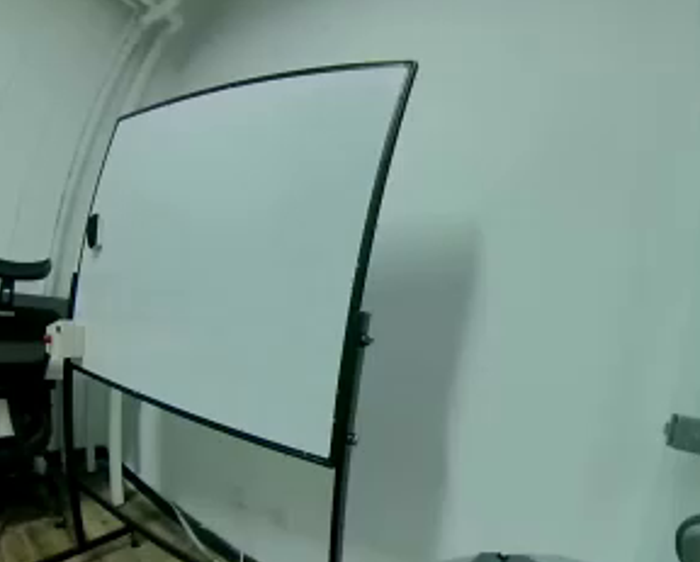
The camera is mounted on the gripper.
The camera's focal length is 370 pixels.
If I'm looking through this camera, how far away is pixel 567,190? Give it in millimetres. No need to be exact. 904 millimeters
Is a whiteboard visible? yes
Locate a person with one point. not in this picture
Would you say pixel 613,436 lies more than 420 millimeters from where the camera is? yes
